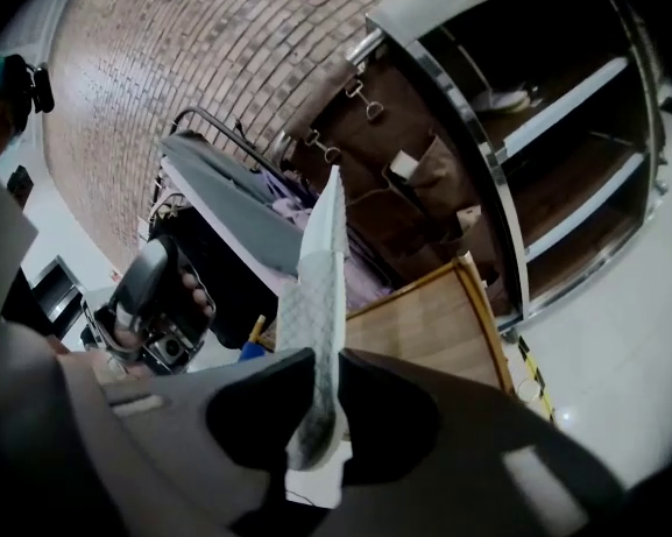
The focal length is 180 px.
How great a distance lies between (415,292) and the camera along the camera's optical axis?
363 millimetres

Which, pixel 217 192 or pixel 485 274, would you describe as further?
pixel 485 274

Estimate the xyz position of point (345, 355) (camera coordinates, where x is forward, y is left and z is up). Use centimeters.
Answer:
(9.4, -0.5, -4.9)

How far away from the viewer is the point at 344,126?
24.5 centimetres

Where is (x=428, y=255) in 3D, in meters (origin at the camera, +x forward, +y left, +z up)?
(0.387, -0.215, 0.029)

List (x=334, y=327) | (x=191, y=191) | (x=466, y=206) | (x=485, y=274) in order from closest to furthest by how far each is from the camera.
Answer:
(x=334, y=327)
(x=466, y=206)
(x=191, y=191)
(x=485, y=274)

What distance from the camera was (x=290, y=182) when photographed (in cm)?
51.1

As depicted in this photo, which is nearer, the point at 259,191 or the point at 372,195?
the point at 372,195

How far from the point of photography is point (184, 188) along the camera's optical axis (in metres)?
0.331

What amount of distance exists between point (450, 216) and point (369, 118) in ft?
0.771

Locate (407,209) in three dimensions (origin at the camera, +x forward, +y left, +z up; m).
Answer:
(0.303, -0.131, 0.108)

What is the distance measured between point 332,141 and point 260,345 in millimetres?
654

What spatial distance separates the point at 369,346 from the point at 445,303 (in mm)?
178

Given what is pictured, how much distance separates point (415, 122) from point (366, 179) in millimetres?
134

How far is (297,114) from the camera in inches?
8.98

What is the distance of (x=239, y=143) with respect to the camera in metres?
0.436

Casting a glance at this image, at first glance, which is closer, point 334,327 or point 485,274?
point 334,327

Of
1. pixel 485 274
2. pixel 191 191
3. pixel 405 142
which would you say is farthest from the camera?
pixel 485 274

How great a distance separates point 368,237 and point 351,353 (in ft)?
1.147

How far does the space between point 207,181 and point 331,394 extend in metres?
0.450

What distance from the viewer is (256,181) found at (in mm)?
503

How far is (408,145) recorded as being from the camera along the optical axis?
0.255 metres

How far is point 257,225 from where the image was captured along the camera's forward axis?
360 mm
